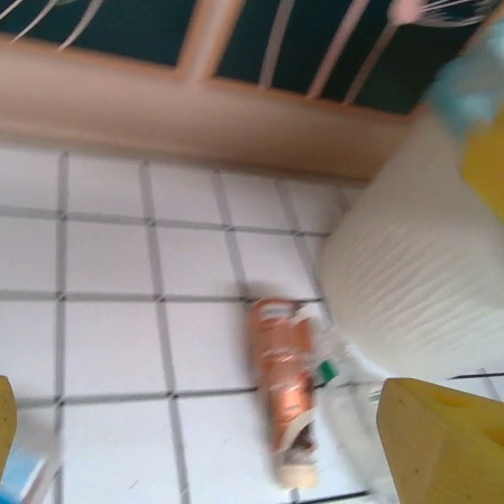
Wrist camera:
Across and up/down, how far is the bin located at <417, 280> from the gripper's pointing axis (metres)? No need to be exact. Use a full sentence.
In the end effector's frame, pointing the fingers straight at the bin located at <417, 280> calls for a shift of 0.22 metres to the right and 0.15 metres down.
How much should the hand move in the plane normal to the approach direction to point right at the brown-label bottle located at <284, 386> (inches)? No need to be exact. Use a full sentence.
The in-plane displacement from the gripper axis to the brown-label bottle located at <284, 386> amounts to 3 inches to the right and 9 inches down.
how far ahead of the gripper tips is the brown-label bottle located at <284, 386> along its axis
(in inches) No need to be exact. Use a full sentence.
The gripper's remaining advance to be level with the brown-label bottle located at <284, 386> is 9 inches.
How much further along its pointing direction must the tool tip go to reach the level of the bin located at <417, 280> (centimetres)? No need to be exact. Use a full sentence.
Along where the gripper points, the separation between its tips and the bin located at <417, 280> is 30 centimetres.
